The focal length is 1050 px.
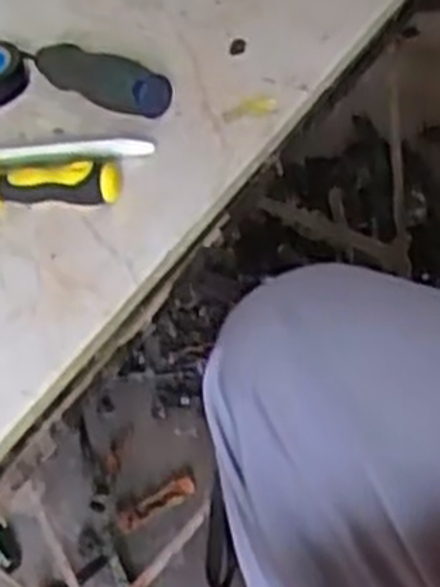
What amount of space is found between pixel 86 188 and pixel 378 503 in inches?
9.01

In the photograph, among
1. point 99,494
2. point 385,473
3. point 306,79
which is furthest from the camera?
point 99,494

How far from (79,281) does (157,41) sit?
0.641 feet

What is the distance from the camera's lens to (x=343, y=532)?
17.05 inches

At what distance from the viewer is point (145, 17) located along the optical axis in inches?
26.62

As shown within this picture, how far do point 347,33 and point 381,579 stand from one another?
12.89 inches

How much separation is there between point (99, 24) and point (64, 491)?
45.1 centimetres

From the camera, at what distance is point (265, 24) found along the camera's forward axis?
0.636 meters

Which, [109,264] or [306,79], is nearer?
[109,264]

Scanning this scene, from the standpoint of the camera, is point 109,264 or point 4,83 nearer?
point 109,264

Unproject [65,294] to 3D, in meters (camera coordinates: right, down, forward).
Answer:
(-0.074, 0.001, 0.508)

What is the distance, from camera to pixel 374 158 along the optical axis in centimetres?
111.3

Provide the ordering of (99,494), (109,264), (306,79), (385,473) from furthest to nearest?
(99,494), (306,79), (109,264), (385,473)

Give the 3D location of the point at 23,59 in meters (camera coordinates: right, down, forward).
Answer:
(-0.118, -0.140, 0.641)

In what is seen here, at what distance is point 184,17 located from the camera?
2.218 ft

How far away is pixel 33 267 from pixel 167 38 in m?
0.190

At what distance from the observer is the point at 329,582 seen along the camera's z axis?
44.6 centimetres

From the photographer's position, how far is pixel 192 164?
0.566 meters

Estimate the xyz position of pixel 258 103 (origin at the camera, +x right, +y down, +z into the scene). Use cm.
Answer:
(2.1, -10.3, 58.1)

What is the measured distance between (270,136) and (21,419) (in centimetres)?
21.3

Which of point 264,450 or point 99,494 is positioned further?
point 99,494

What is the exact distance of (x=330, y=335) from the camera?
44.9cm

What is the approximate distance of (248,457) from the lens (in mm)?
462
